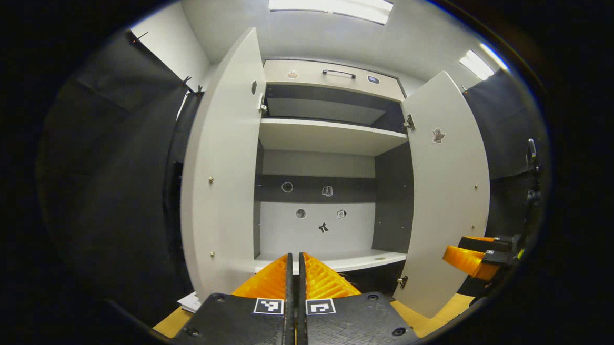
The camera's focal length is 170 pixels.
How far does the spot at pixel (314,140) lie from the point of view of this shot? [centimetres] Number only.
56.4
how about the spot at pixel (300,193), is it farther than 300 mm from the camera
Yep
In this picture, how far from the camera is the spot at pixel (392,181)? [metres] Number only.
0.590
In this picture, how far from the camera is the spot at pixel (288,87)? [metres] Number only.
0.464
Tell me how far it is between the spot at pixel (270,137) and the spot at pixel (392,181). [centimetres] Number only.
48.3
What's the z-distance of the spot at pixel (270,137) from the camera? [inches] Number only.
20.7
